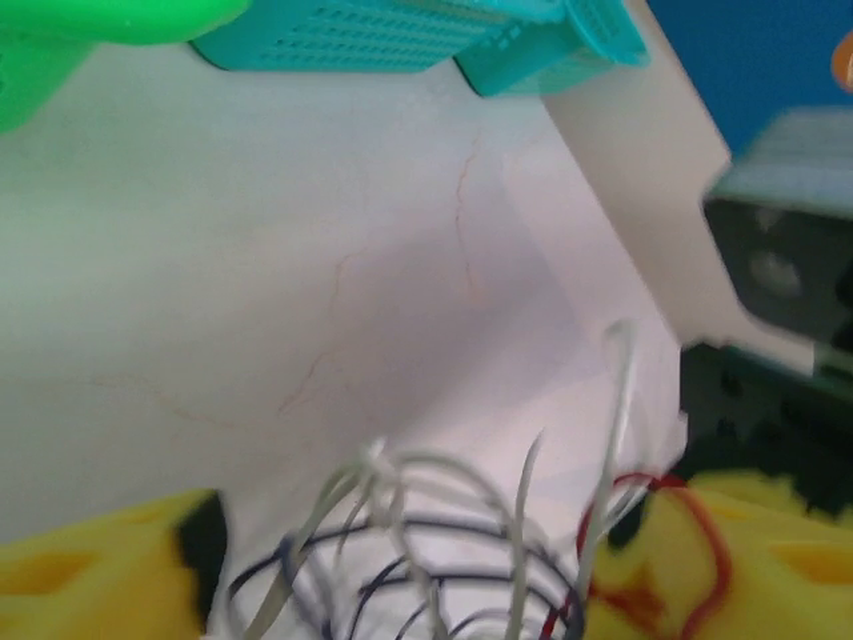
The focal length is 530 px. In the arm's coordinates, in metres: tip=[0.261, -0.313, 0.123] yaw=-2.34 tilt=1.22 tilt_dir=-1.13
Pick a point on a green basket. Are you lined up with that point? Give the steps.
Green basket: pixel (36, 32)
Going straight down, the gripper lands at: (189, 584)
Offset right in the picture: about -0.087 m
Offset up in the picture: about 0.074 m
Picture right, in the arm's axes = (cos(yaw), sin(yaw)) = (cos(-2.34), sin(-2.34)) = (-0.696, -0.718)
Picture up, in the arm's axes = (-sin(yaw), cos(yaw)) = (0.718, -0.696)
Move = offset right * picture right + offset up * picture up = -0.087 * (-0.696, -0.718) + 0.074 * (0.718, -0.696) = (0.114, 0.011) m
New position = tip + move = (0.261, -0.313) + (0.114, 0.011) = (0.375, -0.302) m
Distance to move = sqrt(0.114^2 + 0.011^2) = 0.115 m
Lined up (within 0.02 m)? 0.115 >= 0.02, so no
